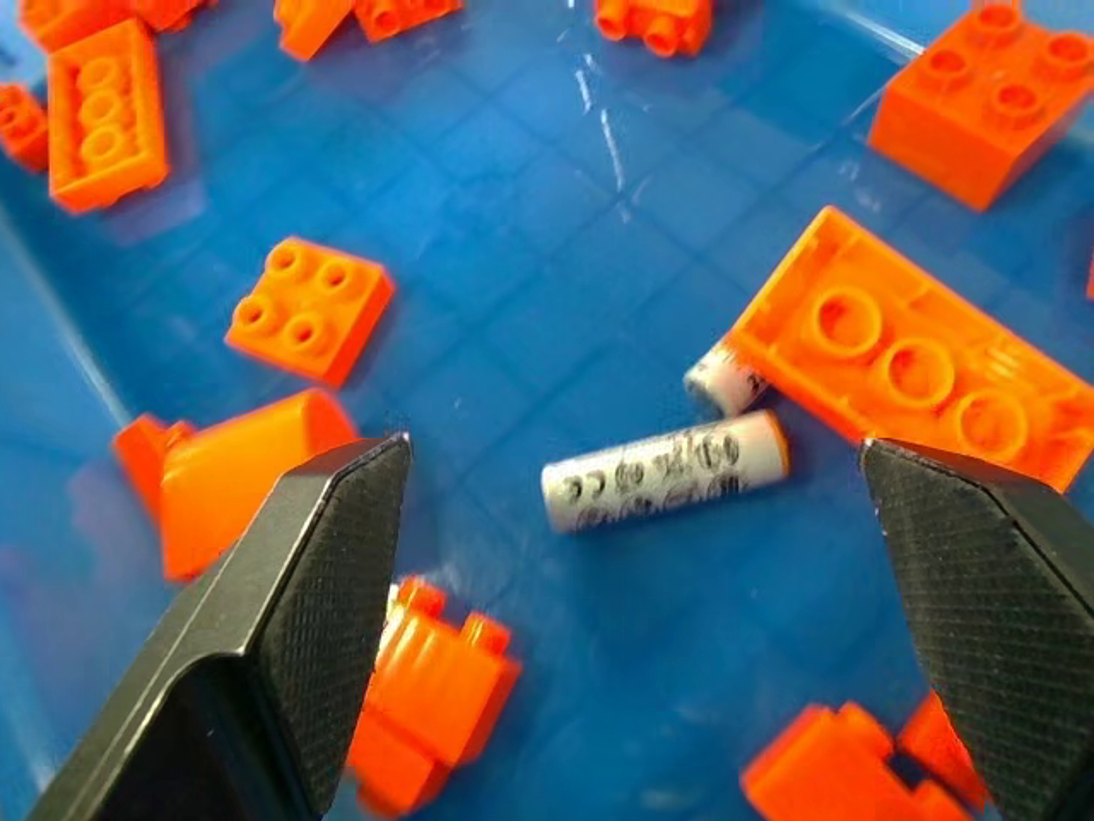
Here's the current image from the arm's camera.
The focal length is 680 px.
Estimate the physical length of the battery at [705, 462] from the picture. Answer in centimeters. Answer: 4.5
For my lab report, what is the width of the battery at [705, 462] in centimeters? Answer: 1.3
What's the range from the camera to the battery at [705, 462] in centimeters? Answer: 12.2
